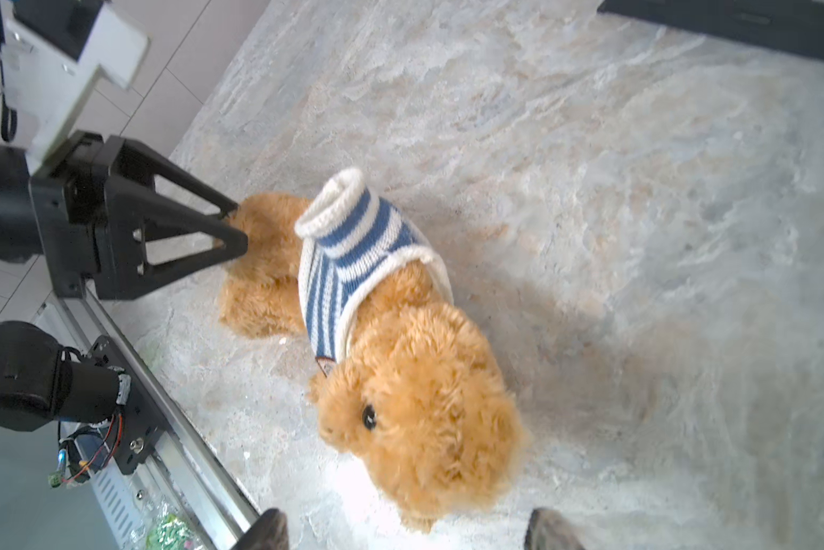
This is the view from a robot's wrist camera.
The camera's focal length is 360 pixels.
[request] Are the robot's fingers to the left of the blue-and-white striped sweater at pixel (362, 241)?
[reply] No
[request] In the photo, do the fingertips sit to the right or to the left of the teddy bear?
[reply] right
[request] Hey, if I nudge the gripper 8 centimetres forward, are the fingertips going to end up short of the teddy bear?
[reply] Yes
